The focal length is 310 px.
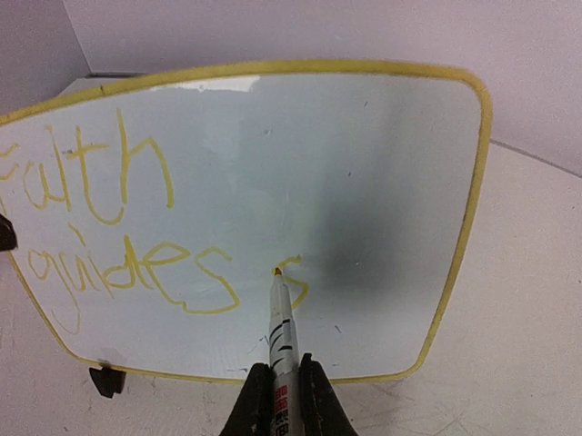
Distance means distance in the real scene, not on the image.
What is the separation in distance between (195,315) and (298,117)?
0.451 feet

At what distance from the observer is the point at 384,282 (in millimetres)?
173

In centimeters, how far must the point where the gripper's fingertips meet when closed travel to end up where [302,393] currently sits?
2.0

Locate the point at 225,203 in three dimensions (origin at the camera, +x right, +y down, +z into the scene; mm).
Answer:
(-30, -7, 153)

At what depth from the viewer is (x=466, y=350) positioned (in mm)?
236

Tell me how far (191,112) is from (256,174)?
0.042 meters

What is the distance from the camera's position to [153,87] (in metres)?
0.126

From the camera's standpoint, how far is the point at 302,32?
41.2 centimetres

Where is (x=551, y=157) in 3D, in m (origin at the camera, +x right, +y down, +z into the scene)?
(0.448, -0.103, 0.388)

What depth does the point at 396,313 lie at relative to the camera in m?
0.185

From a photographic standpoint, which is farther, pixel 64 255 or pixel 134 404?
pixel 134 404

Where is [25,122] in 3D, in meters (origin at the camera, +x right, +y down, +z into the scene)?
(-0.151, -0.056, 0.133)

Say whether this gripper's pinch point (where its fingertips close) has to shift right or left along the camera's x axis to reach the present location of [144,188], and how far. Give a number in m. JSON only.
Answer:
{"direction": "left", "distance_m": 0.076}

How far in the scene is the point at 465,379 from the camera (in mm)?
221

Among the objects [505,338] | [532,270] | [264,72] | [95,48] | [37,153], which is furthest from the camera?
[95,48]

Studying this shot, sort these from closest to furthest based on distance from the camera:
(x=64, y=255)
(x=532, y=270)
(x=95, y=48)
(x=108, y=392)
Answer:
(x=64, y=255), (x=108, y=392), (x=532, y=270), (x=95, y=48)

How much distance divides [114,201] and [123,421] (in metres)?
0.203

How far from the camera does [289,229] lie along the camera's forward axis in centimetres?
15.8

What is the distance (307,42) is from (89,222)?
1.327ft

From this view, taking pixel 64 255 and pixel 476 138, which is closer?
pixel 476 138

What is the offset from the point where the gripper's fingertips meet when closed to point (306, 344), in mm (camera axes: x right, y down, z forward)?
(12, 33, 105)

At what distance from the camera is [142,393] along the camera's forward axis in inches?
8.97

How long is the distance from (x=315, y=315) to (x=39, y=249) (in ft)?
0.645

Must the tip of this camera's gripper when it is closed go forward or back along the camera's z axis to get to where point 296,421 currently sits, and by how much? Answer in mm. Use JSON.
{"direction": "back", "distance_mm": 28}

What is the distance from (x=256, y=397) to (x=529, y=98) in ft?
1.661

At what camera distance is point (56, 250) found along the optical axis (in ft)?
0.572
